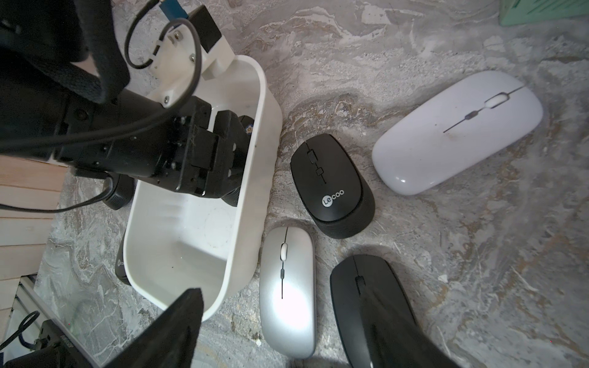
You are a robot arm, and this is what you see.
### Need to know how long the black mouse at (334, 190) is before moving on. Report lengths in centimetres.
9.8 cm

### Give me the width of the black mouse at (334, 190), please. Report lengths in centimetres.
5.6 cm

